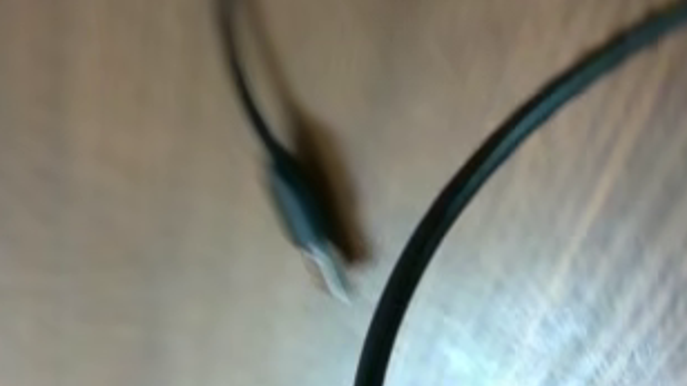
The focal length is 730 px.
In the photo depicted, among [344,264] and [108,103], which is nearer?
[344,264]

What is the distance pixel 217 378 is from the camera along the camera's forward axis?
0.688ft

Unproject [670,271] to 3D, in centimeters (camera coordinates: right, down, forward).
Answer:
(5.5, 1.3, 12.0)

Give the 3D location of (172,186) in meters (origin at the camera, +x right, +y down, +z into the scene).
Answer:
(-0.044, -0.002, 0.188)

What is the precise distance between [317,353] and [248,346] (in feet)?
0.08

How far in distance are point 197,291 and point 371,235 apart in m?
0.07

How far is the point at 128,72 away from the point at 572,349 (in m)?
0.12

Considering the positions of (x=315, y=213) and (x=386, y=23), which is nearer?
(x=386, y=23)

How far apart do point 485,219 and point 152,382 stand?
14.2 centimetres

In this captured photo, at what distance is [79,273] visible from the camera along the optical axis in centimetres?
23.3

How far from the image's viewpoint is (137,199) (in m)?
0.20

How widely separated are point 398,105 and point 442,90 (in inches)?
0.41

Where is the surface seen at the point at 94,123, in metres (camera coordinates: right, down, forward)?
(-0.067, -0.018, 0.197)

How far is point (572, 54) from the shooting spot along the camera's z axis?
4.56 inches

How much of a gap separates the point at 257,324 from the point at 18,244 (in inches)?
4.23

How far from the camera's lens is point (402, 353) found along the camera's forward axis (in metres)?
0.16

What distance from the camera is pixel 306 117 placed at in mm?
153

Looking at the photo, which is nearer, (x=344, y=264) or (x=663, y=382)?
(x=663, y=382)

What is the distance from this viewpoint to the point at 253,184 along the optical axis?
0.17 metres

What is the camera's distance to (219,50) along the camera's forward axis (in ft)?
0.52

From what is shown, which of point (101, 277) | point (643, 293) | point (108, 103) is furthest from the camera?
point (101, 277)

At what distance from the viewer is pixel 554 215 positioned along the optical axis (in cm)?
12.9

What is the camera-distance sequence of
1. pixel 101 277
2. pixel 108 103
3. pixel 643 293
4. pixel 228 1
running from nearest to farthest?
pixel 643 293
pixel 228 1
pixel 108 103
pixel 101 277
